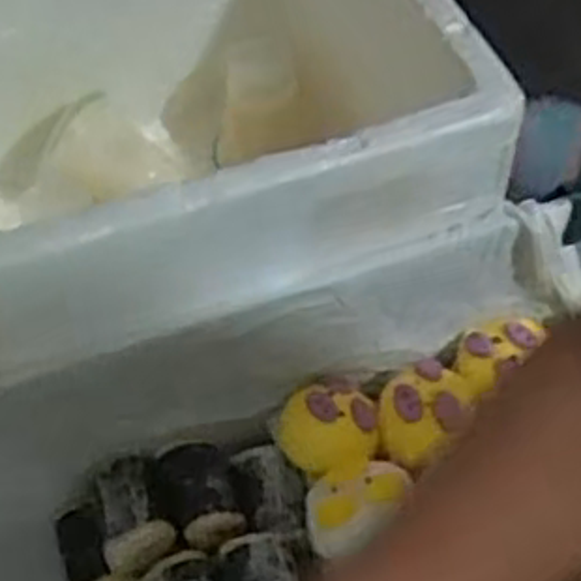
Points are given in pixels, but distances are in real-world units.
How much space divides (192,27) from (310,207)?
0.345 m

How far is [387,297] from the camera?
2.365ft

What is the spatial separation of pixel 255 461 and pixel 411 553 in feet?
0.969

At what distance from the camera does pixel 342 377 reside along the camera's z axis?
0.756 meters

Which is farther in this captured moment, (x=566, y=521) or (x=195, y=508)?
(x=195, y=508)

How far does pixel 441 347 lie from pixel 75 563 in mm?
286

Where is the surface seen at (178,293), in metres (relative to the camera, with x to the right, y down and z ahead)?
(-0.065, 0.002, 0.654)

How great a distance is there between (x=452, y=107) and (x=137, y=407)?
0.860 feet

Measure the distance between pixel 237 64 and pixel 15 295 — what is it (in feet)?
1.186

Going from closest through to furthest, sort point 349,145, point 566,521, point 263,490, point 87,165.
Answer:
point 566,521 < point 349,145 < point 263,490 < point 87,165

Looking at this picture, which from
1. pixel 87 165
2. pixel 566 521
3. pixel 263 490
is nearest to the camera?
pixel 566 521

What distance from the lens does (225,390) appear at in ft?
2.356

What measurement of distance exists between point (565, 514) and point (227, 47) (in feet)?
1.793

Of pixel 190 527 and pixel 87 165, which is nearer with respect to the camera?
pixel 190 527

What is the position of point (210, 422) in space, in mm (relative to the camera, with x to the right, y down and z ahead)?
(-53, 88, 731)

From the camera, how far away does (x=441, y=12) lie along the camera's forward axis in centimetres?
71.8

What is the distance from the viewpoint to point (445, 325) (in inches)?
29.79

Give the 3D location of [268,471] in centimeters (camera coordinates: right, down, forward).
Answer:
(-1.4, 11.8, 72.0)

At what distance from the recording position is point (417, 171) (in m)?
0.677

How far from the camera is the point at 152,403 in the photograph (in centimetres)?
70.1

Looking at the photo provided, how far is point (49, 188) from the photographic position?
33.56 inches

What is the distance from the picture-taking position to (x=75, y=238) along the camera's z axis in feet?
1.996

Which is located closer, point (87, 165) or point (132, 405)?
point (132, 405)
